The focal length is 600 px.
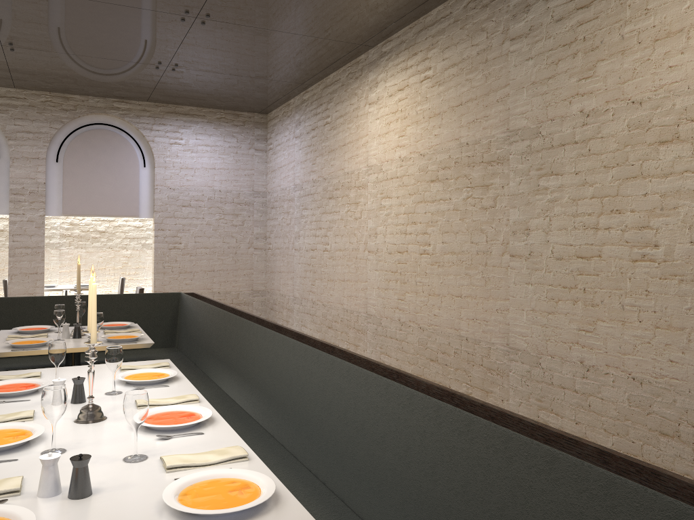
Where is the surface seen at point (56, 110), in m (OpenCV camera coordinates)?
(-4.55, -1.95, 9.41)

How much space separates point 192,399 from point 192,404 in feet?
0.09

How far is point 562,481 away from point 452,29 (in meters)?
4.98

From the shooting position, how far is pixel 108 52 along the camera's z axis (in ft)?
24.3

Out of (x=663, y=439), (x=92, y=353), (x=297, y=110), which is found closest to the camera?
(x=92, y=353)

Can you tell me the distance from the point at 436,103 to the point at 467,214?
1.24m

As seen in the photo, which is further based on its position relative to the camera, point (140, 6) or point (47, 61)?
point (47, 61)

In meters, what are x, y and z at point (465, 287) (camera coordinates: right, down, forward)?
(1.08, 0.48, 5.46)

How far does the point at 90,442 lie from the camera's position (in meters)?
2.24

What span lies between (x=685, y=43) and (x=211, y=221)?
8186mm

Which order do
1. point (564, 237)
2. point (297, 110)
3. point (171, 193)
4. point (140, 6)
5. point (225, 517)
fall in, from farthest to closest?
point (171, 193) → point (297, 110) → point (140, 6) → point (564, 237) → point (225, 517)

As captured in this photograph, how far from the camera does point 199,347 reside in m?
5.18

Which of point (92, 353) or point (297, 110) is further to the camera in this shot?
point (297, 110)

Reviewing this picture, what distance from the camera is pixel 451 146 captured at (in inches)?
224

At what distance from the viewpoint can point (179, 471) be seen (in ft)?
6.42

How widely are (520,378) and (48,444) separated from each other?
11.8ft

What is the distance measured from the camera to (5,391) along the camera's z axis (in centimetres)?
292

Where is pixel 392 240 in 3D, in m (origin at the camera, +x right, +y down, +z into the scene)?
(0.51, 0.07, 6.69)

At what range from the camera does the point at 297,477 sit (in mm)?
2732

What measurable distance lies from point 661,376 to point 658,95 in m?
1.73

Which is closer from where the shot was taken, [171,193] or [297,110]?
[297,110]

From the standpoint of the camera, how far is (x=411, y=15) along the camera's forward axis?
20.2ft

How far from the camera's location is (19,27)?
6559 mm
